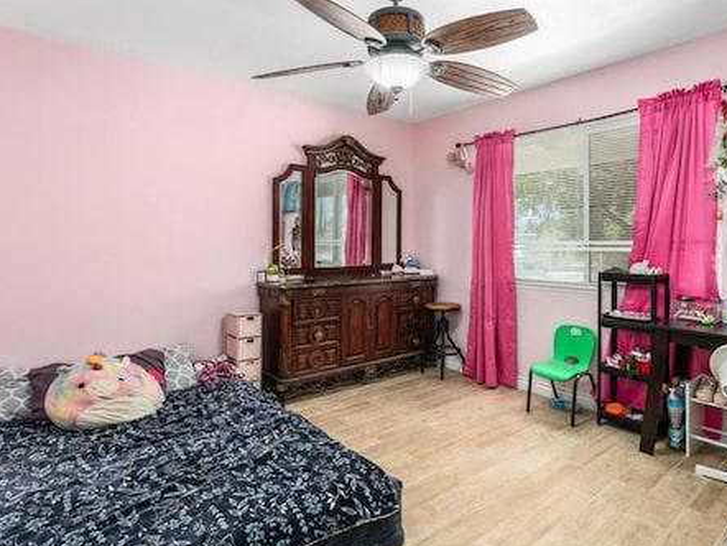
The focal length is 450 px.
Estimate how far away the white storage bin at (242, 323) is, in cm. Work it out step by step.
Edges: (223, 325), (261, 325)
Physical span ≈ 30.1 cm
Span in pixels = 261 - 223 = 38 px
Distance = focal length * physical span / span in pixels = 450 * 30.1 / 38 = 356.4 cm
